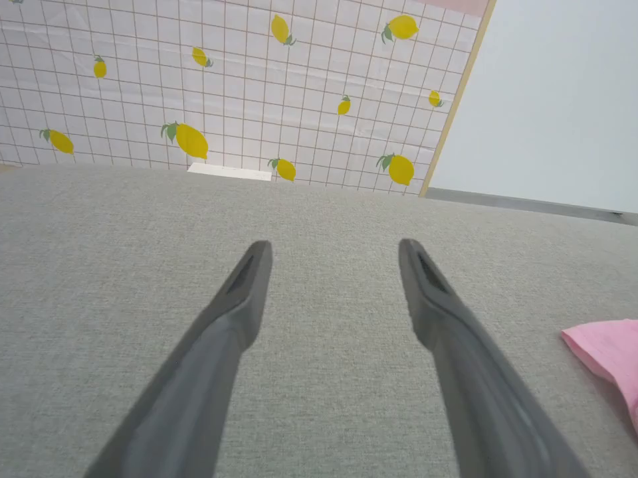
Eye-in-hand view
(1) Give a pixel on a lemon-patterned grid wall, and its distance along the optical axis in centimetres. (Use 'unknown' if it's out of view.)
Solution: <196, 85>, 76 cm
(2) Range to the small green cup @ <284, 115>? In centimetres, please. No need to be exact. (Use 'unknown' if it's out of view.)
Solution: unknown
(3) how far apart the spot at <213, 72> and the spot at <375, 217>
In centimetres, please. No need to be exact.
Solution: Approximately 62 cm.
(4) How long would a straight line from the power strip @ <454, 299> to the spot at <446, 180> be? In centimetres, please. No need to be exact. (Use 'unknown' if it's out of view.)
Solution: unknown
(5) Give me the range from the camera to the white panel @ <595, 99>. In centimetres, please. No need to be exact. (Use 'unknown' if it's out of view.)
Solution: Roughly 100 cm from the viewpoint.
